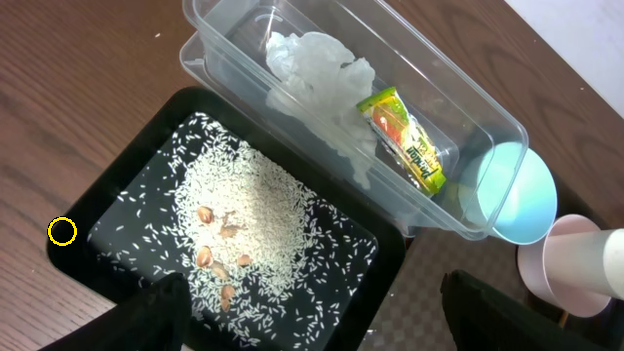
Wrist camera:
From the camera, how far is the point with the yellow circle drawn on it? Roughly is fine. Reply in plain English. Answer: From the viewpoint of this photo, the point with the yellow circle drawn on it is 26 centimeters away.
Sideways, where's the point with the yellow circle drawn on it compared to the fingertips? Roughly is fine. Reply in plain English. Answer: To be in line with the point with the yellow circle drawn on it, the fingertips should slide 21 centimeters to the left.
